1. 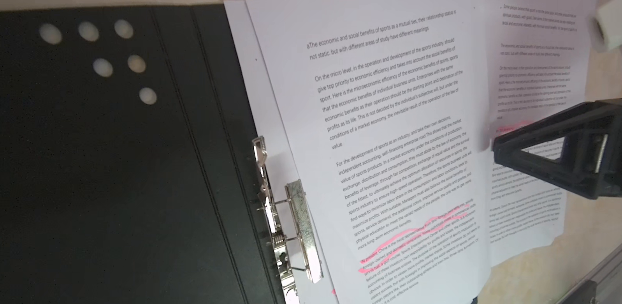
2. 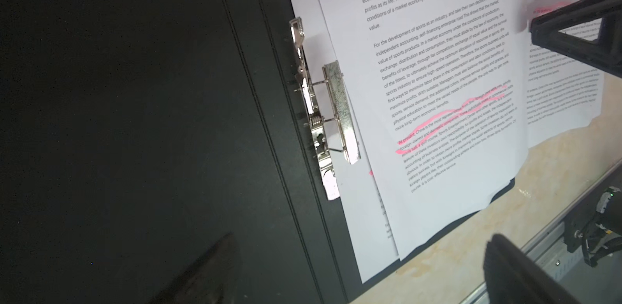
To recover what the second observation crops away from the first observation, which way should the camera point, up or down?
up
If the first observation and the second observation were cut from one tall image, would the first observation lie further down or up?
up
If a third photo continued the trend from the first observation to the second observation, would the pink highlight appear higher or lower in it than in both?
higher
